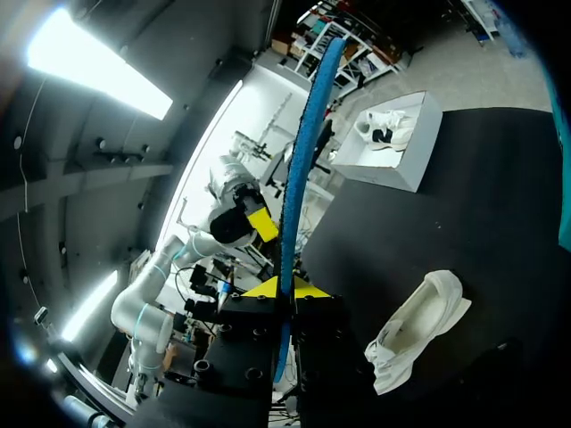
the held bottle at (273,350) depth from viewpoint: Not found.
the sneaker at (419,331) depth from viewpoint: 0.20 m.
